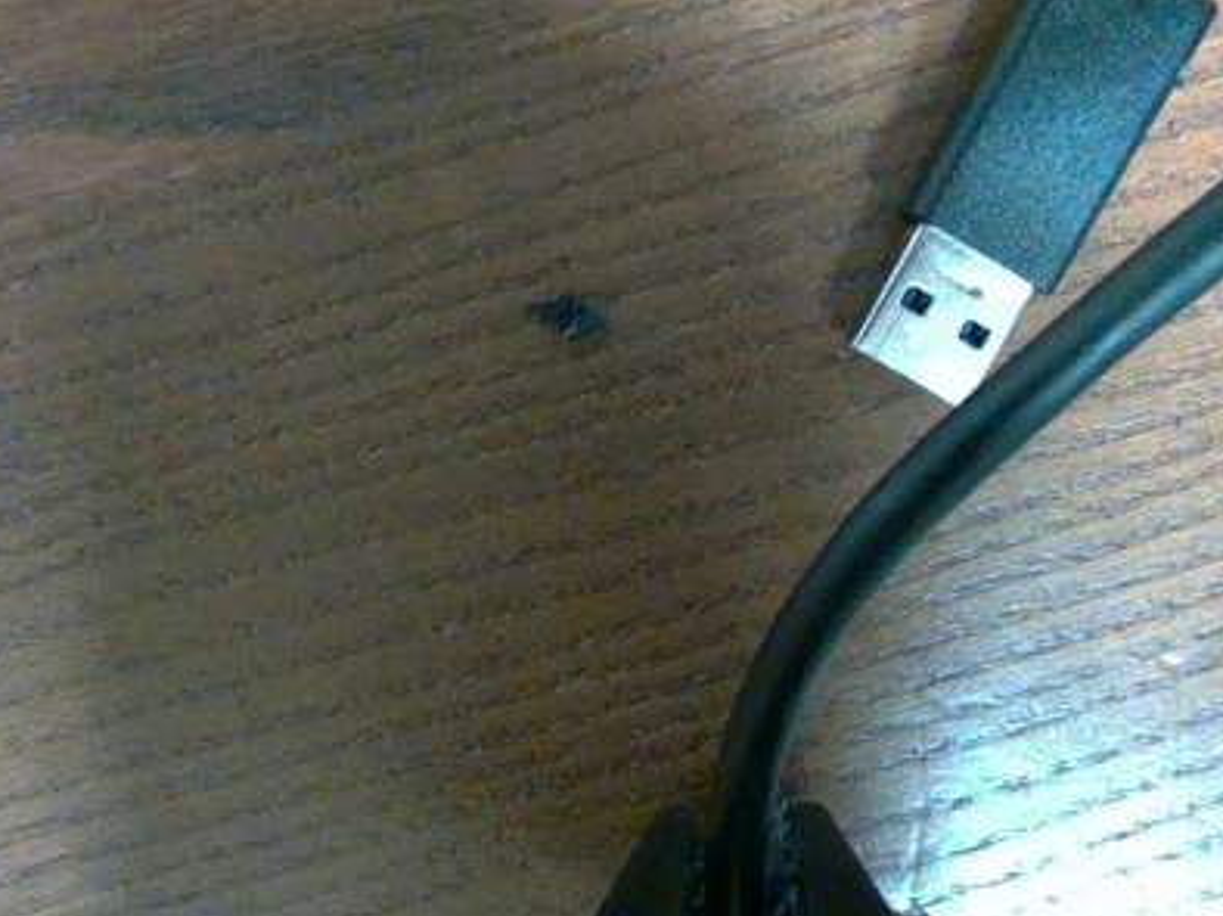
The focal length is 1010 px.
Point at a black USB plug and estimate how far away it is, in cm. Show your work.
Position in the image: (1025, 150)
Edges: (962, 113), (1107, 198)
Apparent span = √((1107 − 962)² + (198 − 113)²) = 168 px
Actual span ≈ 1.5 cm
Depth = focal length × actual span / apparent span = 1010 × 1.5 / 168 = 9.0 cm
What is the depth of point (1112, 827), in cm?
10.0
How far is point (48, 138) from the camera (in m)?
0.086
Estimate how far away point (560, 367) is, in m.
0.091
